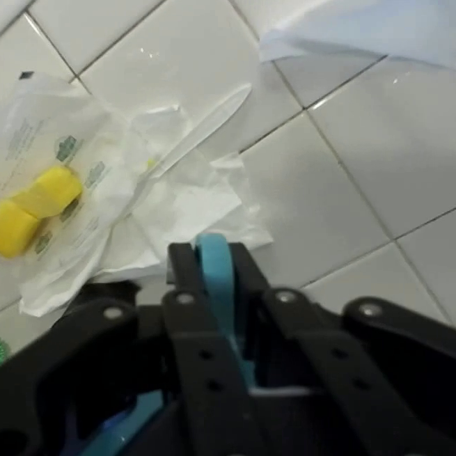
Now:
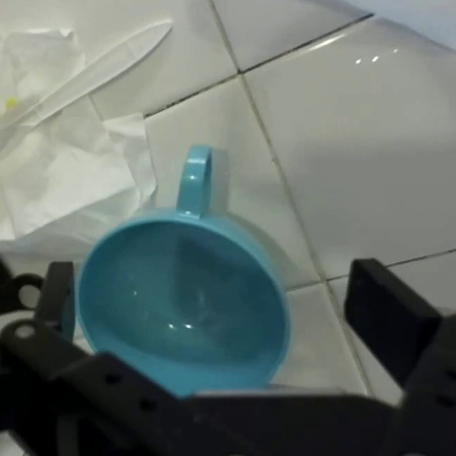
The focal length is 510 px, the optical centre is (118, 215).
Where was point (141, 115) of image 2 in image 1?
[237, 152]
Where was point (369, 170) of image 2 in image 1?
[409, 154]
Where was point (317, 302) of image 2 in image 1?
[391, 256]
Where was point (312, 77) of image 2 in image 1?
[356, 102]
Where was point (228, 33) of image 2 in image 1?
[291, 85]
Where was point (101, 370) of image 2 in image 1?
on the gripper
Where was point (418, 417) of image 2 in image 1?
on the gripper
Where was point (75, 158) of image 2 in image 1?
[193, 193]
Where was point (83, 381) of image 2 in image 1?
on the gripper
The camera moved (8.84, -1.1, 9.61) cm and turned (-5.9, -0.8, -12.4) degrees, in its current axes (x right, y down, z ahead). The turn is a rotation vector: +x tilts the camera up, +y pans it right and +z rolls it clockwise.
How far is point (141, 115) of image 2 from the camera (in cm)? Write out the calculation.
Same point in image 1: (237, 152)
Lens distortion: small
Corrected for the turn = (237, 152) rotated by (5.9, 0.8, 12.4) degrees = (263, 126)
Parallax in x = 263 - 141 = 122 px
Pixels from centre = 263 - 118 = 145 px
Depth = (focal length × move right - pixels from centre × move ahead) / parallax = (510 × 8.84 - 145 × 9.61) / 122 = (4508.4 - 1393.45) / 122 = 3114.95 / 122 = 25.5 cm
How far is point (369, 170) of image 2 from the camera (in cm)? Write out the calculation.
Same point in image 1: (409, 154)
Lens distortion: small
Corrected for the turn = (409, 154) rotated by (5.9, 0.8, 12.4) degrees = (434, 166)
Parallax in x = 434 - 369 = 65 px
Pixels from centre = 434 - 118 = 316 px
Depth = (focal length × move right - pixels from centre × move ahead) / parallax = (510 × 8.84 - 316 × 9.61) / 65 = (4508.4 - 3036.76) / 65 = 1471.64 / 65 = 22.6 cm
